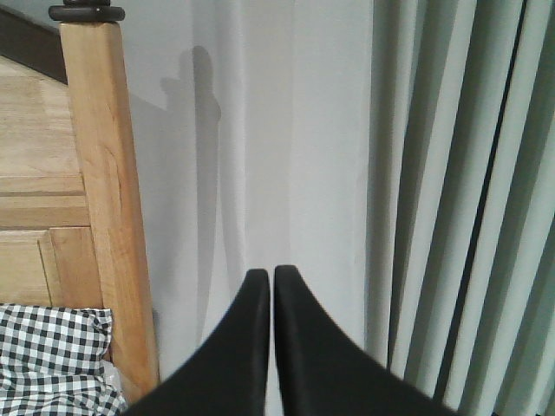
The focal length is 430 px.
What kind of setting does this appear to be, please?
Indoors, probably a bedroom
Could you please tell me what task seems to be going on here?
No clear task visible
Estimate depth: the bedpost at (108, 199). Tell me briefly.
Maybe 63.9 centimeters.
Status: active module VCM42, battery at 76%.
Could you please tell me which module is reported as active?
The active module is VCM42.
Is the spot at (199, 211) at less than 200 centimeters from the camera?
yes
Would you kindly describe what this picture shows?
A light wooden post and panel stand beside a black-and-white checked cloth, with pale wall and curtain-like vertical folds behind them and a dark, blurry shape at the bottom.
